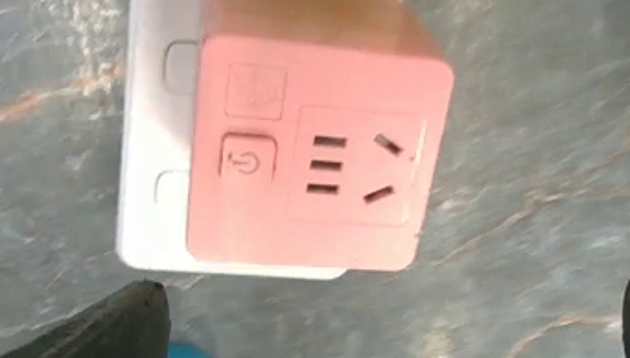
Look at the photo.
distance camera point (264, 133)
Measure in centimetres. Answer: About 18.9 cm
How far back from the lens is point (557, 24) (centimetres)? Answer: About 27.7 cm
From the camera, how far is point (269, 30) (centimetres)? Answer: About 18.4 cm
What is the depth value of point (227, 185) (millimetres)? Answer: About 193 mm
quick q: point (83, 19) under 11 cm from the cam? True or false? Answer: False
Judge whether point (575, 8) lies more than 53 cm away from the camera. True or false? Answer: False
